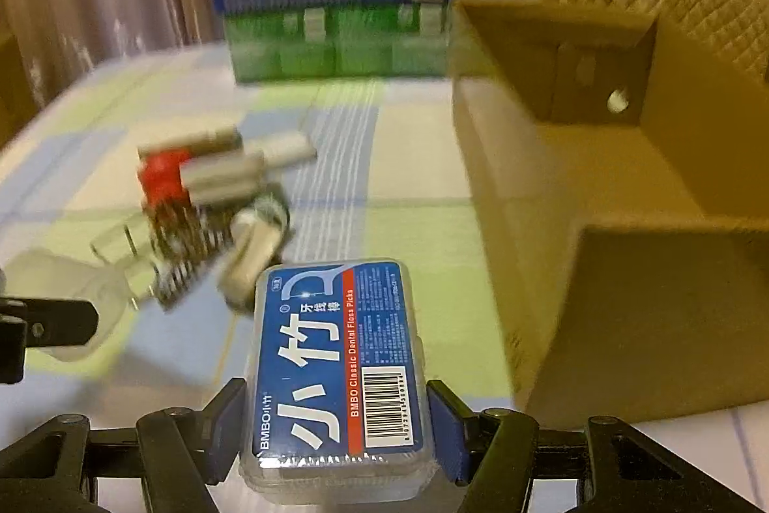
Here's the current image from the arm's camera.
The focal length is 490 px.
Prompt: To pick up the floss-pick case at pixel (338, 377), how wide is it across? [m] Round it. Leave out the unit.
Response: 0.05

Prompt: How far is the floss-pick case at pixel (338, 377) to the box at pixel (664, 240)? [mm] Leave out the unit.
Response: 113

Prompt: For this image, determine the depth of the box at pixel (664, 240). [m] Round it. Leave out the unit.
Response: 0.13

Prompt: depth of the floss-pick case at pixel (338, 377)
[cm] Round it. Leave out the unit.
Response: 13

